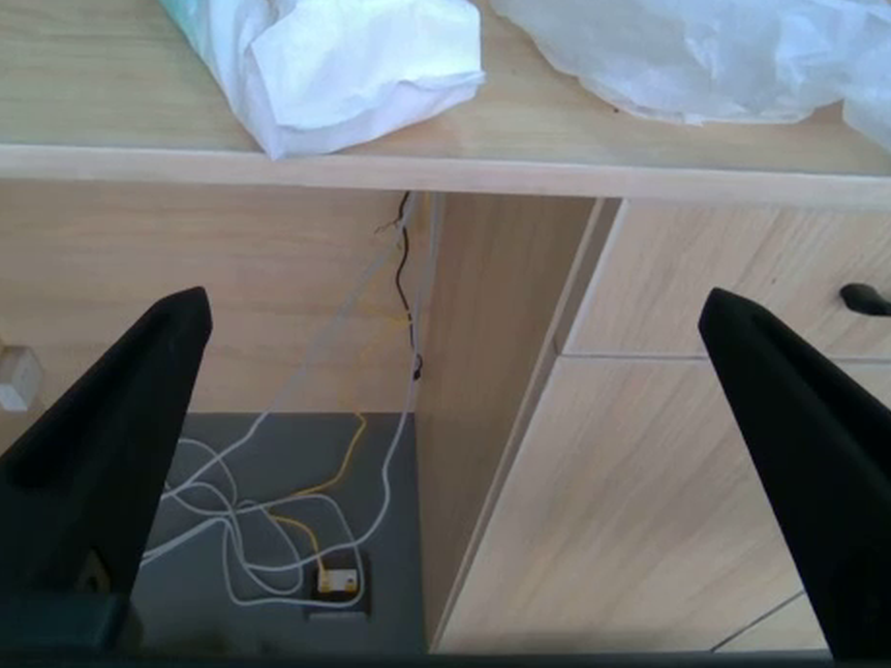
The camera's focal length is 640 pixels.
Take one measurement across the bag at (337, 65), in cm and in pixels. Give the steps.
Real size ≈ 13.0 cm
Endpoints: (210, 65), (481, 65)
Size in the image = 481 − 210 = 271 px
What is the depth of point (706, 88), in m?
0.316
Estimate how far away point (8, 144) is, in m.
0.294
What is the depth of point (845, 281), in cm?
39.8
